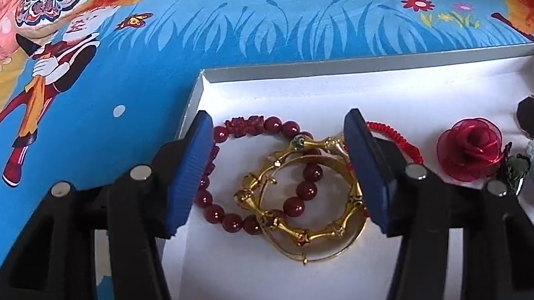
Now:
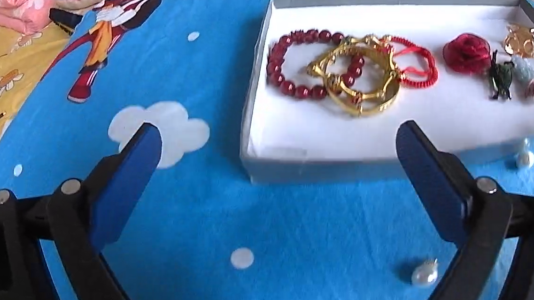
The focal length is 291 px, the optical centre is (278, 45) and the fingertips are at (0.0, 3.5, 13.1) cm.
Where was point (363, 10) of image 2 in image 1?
[329, 80]
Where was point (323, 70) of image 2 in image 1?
[257, 200]
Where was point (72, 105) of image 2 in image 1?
[6, 189]
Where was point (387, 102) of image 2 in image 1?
[347, 241]
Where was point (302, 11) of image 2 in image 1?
[245, 85]
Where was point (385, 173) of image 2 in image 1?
out of view
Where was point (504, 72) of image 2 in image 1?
[516, 173]
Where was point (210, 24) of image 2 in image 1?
[139, 93]
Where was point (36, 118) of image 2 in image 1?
out of view
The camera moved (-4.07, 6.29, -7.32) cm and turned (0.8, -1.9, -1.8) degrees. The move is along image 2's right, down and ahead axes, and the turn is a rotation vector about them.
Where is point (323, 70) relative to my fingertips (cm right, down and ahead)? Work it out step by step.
In image 1: (257, 200)
Lens distortion: large, but it has little effect on this depth
With the camera's turn undone = (257, 200) rotated by (-0.8, 1.9, 1.8) degrees = (262, 204)
Shift in y = 204 - 70 = 134 px
Pixels from centre = 204 - 45 = 159 px
Depth = (focal length * move down - pixels from centre * move ahead) / shift = (291 * 6.29 - 159 * (-7.32)) / 134 = (1830.39 - (-1163.88)) / 134 = 2994.27 / 134 = 22.3 cm
Right of the camera = (x - centre x) * depth / focal length = (323 - 278) * 22.3 / 291 = 3.4 cm
Down from the camera = (y - centre y) * depth / focal length = (70 - 45) * 22.3 / 291 = 1.9 cm
Offset = (right, down, depth) - fingertips = (3.4, 1.9, 22.3) - (0.0, 3.5, 13.1) = (3.4, -1.6, 9.2) cm
If I closed now, would that point be between the fingertips? no
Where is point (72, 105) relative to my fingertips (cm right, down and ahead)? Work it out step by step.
In image 1: (6, 189)
Lens distortion: too large to triangulate
Depth by eye: about 22.1 cm
Right of the camera: about -19.7 cm
Down from the camera: about 5.8 cm
Offset = (right, down, depth) - fingertips = (-19.7, 5.8, 22.1) - (0.0, 3.5, 13.1) = (-19.7, 2.3, 9.0) cm
If I closed now, would that point be between the fingertips? no
